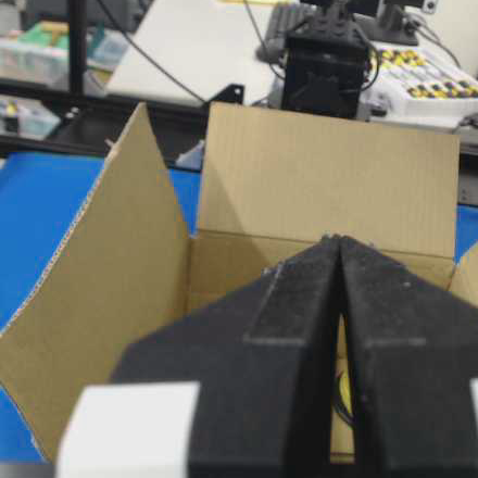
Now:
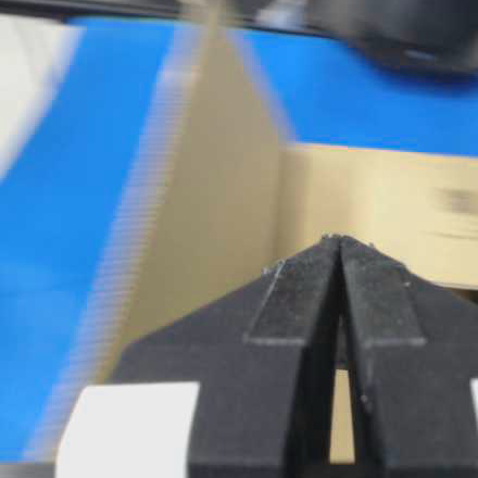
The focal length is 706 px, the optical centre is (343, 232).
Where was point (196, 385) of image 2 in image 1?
on the gripper
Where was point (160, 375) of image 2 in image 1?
on the gripper
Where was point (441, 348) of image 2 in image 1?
on the gripper
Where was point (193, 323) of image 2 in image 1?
on the gripper
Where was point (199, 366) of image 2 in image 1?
on the gripper
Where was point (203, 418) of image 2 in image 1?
on the gripper
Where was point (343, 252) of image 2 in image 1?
on the gripper
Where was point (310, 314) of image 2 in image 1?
on the gripper
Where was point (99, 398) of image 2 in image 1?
on the gripper
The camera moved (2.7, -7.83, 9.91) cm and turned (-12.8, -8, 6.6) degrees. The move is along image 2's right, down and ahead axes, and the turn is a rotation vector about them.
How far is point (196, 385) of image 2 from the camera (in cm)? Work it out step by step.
Match in image 1: it moves with the camera, so can't triangulate
Depth ≈ 8.6 cm
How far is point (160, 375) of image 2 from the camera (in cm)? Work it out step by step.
Match in image 1: it moves with the camera, so can't triangulate
Depth ≈ 8.8 cm
